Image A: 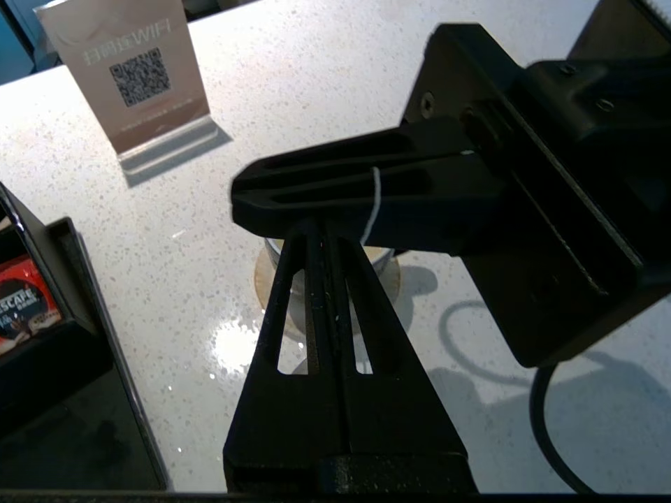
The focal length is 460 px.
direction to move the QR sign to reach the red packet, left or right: left
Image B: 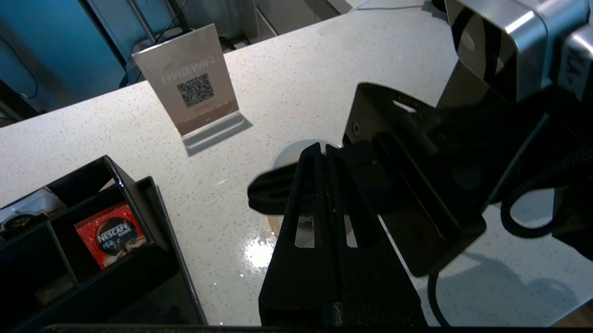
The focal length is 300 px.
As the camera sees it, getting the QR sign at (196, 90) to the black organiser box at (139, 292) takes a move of 4.7 cm to the left, 25.8 cm down and 6.7 cm back.
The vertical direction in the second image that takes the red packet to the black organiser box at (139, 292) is down.
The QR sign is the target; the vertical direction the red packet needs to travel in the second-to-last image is up.
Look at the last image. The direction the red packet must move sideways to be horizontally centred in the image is right.
